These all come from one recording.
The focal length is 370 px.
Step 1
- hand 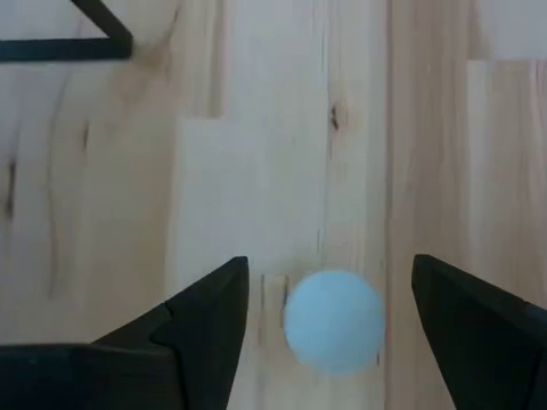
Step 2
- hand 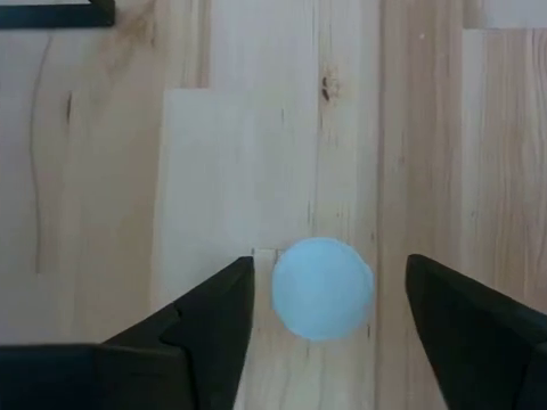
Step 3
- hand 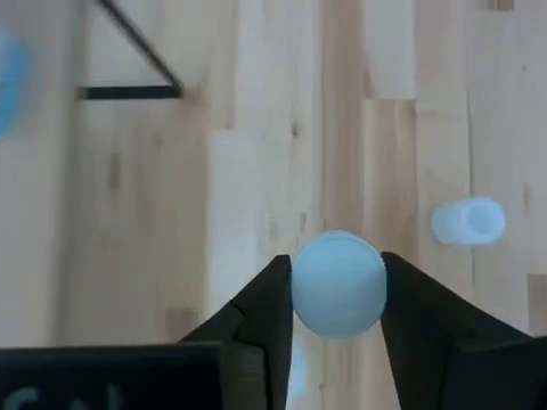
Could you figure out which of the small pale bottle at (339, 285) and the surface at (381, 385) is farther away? The surface at (381, 385)
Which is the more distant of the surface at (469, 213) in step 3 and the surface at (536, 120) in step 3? The surface at (536, 120) in step 3
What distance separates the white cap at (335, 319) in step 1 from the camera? Around 9.5 centimeters
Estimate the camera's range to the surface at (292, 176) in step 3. Around 31.1 centimeters
